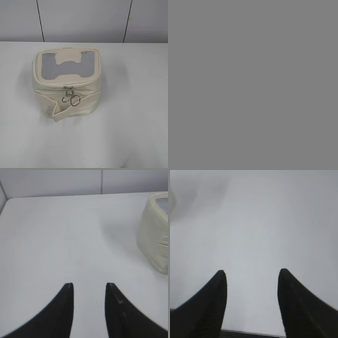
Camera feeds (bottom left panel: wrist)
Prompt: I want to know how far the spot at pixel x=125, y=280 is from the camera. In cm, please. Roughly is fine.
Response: 42 cm

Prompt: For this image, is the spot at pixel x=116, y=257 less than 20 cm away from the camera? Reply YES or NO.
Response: NO

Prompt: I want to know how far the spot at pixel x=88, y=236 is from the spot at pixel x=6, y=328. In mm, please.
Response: 314 mm

